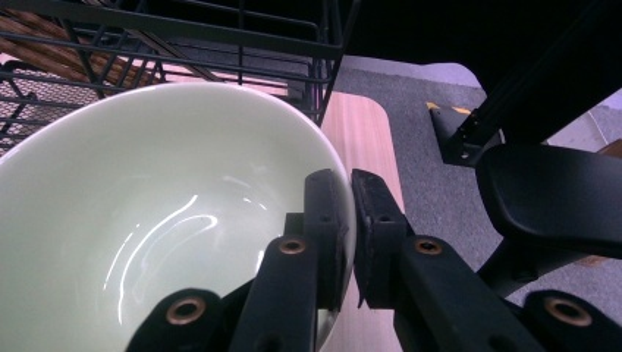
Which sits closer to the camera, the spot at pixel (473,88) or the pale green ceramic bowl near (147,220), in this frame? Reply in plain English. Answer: The spot at pixel (473,88) and the pale green ceramic bowl near (147,220) differ in depth, and the closer of them is the pale green ceramic bowl near (147,220).
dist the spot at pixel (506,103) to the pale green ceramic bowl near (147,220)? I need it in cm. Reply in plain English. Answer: A straight line from the spot at pixel (506,103) to the pale green ceramic bowl near (147,220) would be 120.1 cm long.
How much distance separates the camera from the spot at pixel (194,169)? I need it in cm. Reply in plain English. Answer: The range from the camera to the spot at pixel (194,169) is 16.6 cm.
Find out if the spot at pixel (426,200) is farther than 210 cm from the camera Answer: No
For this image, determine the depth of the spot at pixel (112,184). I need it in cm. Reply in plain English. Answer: The image puts the spot at pixel (112,184) at a depth of 13.6 cm.
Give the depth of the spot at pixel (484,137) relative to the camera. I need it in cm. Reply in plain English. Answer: The distance from the camera to the spot at pixel (484,137) is 119.7 cm.
